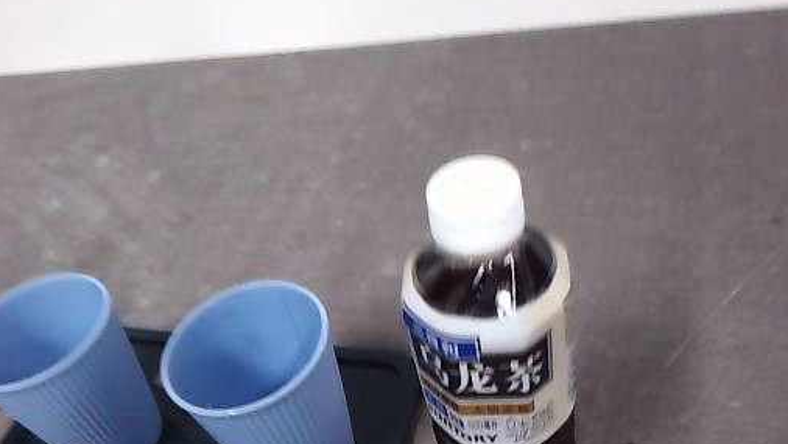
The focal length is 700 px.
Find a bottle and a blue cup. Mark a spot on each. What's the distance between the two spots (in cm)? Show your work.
Bottle: at (488, 288), depth ≈ 23.6 cm
Blue cup: at (49, 351), depth ≈ 41.7 cm
Gap in the image plane ≈ 22.9 cm
Depth gap = 41.7 - 23.6 = 18.1 cm
Total distance = √(gap in the image plane² + depth gap²) = √(22.9² + 18.1²) = 29.2 cm
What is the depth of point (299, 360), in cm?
38.7
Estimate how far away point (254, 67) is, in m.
0.763
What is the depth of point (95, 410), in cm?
38.2
